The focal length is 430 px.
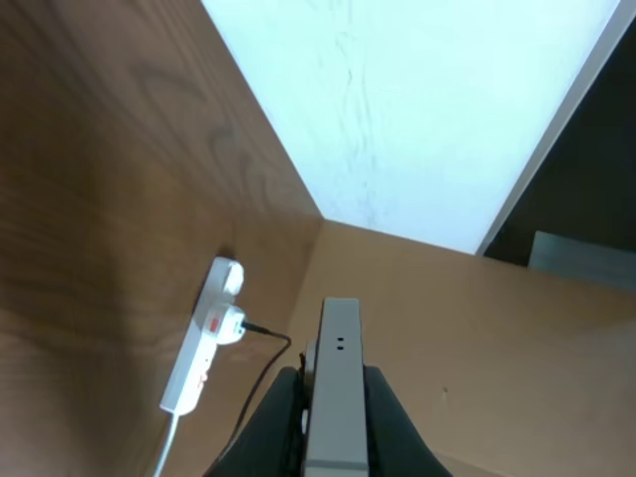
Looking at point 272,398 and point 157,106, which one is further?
point 157,106

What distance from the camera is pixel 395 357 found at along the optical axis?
897mm

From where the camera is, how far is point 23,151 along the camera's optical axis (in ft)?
0.963

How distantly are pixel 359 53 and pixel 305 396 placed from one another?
409 mm

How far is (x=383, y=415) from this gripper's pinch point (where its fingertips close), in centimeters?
2.8

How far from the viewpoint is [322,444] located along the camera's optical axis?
66 mm

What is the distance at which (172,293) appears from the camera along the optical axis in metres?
0.515

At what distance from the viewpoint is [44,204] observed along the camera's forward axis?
0.320 m

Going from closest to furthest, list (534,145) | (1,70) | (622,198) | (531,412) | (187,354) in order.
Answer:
(1,70)
(534,145)
(187,354)
(622,198)
(531,412)

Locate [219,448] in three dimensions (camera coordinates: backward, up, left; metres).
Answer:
(-0.788, -0.385, 0.181)

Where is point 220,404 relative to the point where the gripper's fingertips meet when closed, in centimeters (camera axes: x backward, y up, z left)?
(-64.6, -25.2, 16.8)

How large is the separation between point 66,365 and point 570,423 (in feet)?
2.742

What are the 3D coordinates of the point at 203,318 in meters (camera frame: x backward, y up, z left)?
(-0.566, -0.105, 0.150)

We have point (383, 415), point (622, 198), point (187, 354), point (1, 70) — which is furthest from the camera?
point (622, 198)

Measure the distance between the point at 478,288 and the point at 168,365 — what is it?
25.44 inches

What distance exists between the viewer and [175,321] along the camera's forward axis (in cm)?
53.3

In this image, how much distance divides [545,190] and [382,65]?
50.3cm

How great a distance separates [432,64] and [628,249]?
73.7cm

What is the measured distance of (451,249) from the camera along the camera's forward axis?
3.120 feet

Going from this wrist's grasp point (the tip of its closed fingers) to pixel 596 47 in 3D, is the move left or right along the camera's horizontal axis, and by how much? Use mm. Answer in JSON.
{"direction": "right", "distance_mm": 222}

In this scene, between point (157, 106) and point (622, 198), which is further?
point (622, 198)

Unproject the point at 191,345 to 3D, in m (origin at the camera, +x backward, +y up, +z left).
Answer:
(-0.561, -0.139, 0.164)

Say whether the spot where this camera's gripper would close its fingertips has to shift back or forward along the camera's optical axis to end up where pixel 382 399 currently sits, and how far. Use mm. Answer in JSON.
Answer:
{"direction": "back", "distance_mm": 19}

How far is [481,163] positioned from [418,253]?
0.428 m

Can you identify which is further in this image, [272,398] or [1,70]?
[1,70]

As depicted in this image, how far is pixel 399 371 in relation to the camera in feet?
2.905

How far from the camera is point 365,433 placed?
0.065 metres
